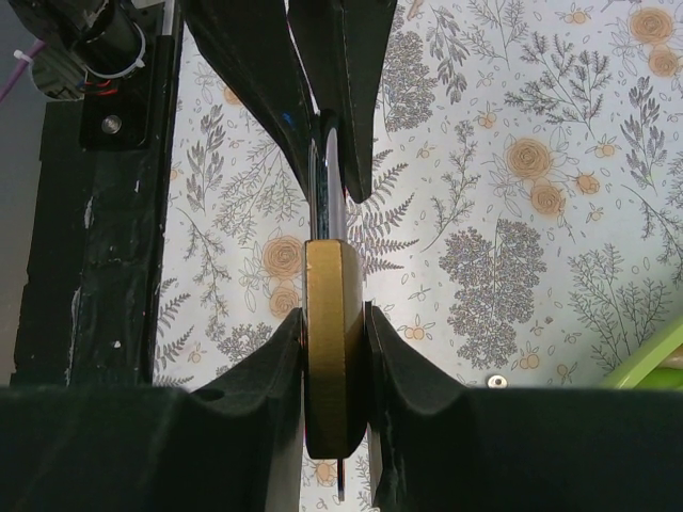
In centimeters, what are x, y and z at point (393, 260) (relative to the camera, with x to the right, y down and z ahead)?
(4.5, 0.0, 36.8)

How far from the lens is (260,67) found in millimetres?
107

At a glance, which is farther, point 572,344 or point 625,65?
point 625,65

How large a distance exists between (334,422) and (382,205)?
0.981 feet

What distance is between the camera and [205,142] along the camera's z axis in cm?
40.3

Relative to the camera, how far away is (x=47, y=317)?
14.99 inches

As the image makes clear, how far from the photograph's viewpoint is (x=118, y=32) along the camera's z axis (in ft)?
1.240

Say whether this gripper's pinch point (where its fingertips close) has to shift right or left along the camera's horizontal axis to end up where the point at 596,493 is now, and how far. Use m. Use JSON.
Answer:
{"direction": "right", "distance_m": 0.020}

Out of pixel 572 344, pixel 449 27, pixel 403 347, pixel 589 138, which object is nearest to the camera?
pixel 403 347

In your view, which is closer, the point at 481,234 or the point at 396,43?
the point at 481,234

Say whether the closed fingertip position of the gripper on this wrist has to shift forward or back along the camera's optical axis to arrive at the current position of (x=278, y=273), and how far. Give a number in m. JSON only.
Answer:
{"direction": "forward", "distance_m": 0.224}

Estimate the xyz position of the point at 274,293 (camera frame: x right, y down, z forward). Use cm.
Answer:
(-5.9, 2.9, 37.0)

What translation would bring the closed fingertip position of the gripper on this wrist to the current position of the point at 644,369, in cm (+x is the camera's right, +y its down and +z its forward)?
(19.3, 5.0, 11.4)

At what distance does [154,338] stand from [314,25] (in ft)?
1.070

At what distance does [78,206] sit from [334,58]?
0.380 m

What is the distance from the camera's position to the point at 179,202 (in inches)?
15.48

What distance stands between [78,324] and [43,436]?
0.410 m

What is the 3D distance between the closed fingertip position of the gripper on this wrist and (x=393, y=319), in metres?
0.217

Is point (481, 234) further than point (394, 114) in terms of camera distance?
No

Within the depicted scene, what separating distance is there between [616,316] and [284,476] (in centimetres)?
35.2

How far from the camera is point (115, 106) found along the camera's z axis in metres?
0.412

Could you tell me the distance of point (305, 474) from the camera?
0.340m

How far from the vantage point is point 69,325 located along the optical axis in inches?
14.87

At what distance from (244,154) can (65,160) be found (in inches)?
7.17

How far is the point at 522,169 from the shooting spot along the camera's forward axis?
0.376 metres

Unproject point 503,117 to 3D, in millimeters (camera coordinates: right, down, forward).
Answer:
(150, -133, 387)

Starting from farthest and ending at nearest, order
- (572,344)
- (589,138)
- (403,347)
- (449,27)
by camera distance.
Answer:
(449,27) → (589,138) → (572,344) → (403,347)
